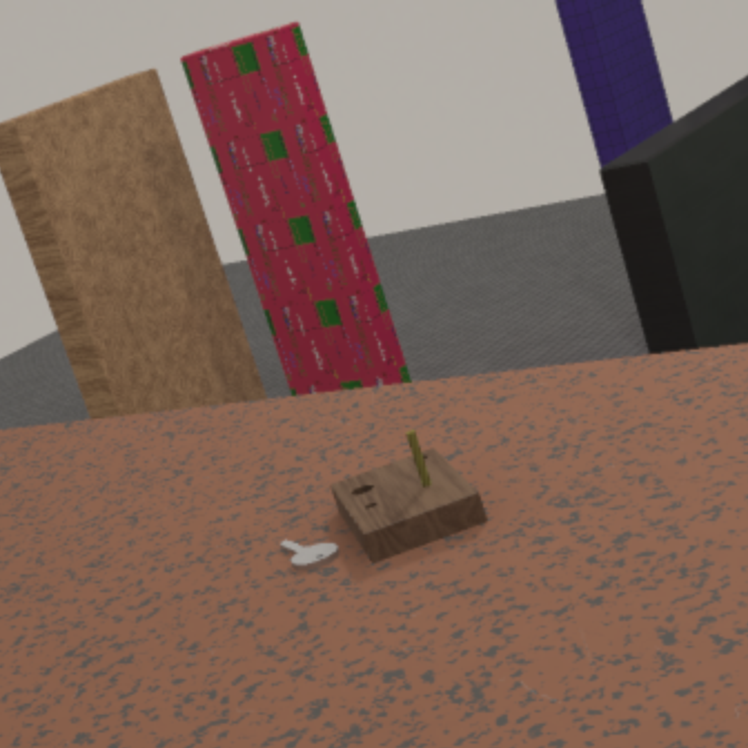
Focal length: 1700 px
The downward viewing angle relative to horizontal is 14 degrees.
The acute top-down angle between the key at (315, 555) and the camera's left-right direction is 62 degrees.
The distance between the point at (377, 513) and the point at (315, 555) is 0.037 meters.
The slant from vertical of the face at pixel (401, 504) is 90 degrees.
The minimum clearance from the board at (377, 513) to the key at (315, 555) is 0.011 meters.
